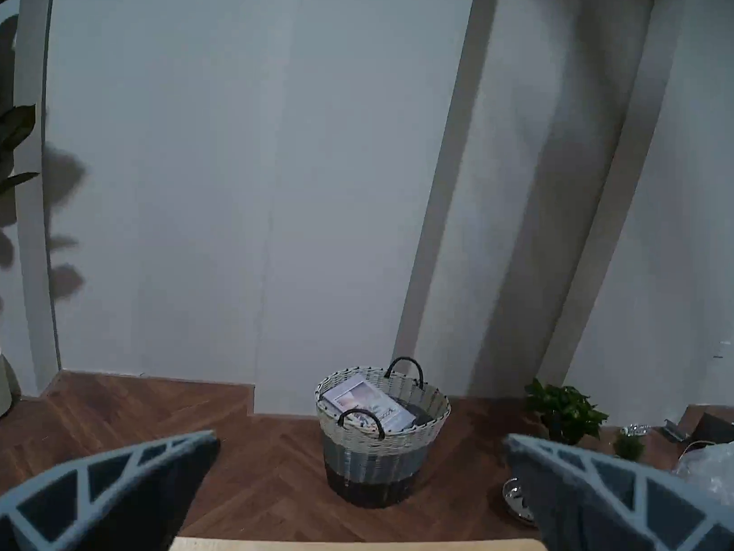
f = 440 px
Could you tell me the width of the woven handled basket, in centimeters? approx. 36 cm
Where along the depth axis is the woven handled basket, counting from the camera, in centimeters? approx. 123 cm
